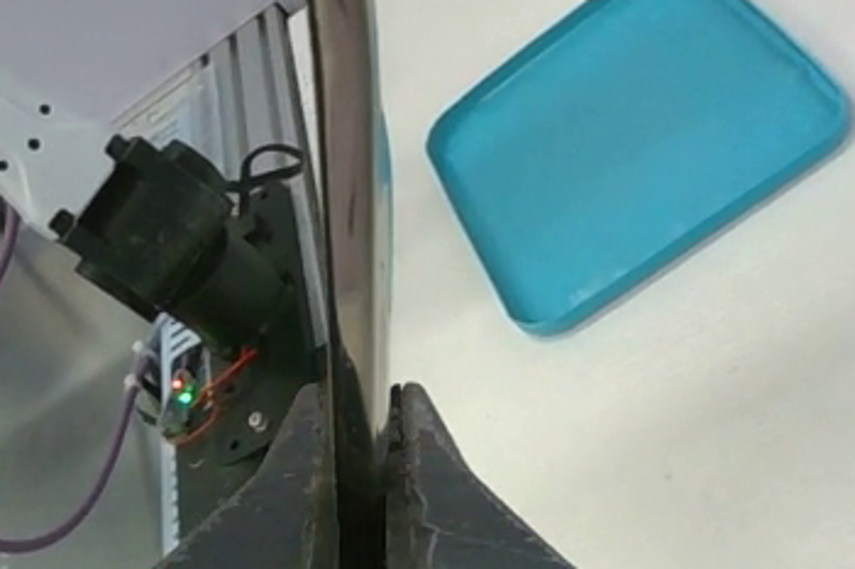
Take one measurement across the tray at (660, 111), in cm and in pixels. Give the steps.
Physical span ~ 18.7 cm
Edges: (472, 238), (778, 29)
Apparent span = sqrt((778 - 472)**2 + (238 - 29)**2) = 371 px
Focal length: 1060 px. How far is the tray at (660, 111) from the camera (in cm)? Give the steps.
Distance = focal length * physical span / apparent span = 1060 * 18.7 / 371 = 53.4 cm
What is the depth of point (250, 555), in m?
0.085
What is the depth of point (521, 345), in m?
0.518
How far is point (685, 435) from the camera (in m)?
0.442
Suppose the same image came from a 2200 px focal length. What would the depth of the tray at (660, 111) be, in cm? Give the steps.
Distance = focal length * physical span / apparent span = 2200 * 18.7 / 371 = 110.9 cm
